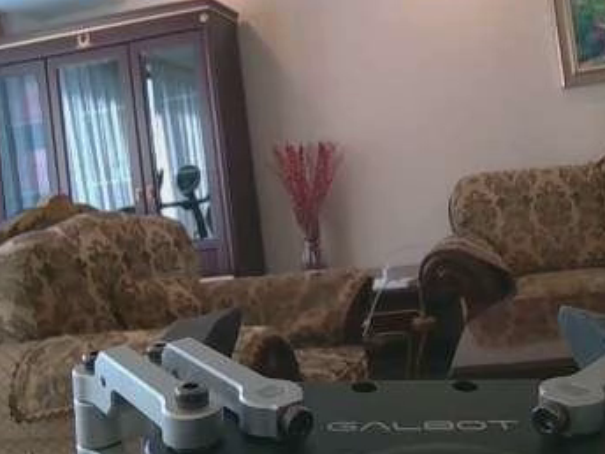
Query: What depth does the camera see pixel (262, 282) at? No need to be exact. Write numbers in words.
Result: two hundred fifty-eight centimetres
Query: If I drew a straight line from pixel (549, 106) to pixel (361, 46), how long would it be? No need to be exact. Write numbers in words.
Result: one hundred eight centimetres
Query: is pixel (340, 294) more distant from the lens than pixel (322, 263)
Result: no
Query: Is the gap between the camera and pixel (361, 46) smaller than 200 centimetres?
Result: no
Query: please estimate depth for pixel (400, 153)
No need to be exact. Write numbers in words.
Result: three hundred seventy-nine centimetres
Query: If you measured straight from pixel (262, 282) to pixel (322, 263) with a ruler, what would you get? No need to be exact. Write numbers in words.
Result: one hundred eighteen centimetres
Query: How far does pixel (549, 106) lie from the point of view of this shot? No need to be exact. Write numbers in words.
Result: three hundred fifty-four centimetres
